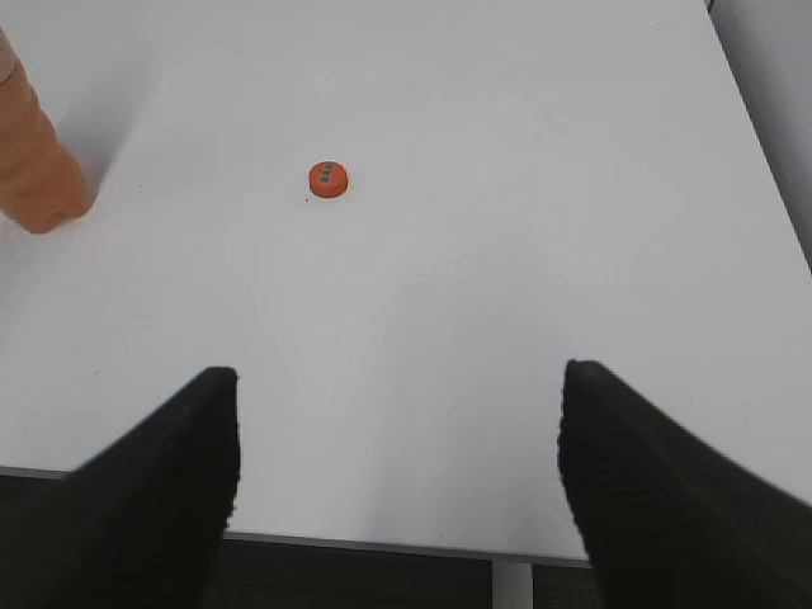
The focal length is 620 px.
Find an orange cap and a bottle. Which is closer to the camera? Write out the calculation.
Orange cap: pixel (327, 176), depth ≈ 47.3 cm
Bottle: pixel (41, 176), depth ≈ 42.1 cm
Compare the depths: 42.1 < 47.3
Answer: bottle
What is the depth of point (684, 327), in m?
0.418
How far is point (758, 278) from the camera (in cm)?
44.3
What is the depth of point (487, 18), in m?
0.631
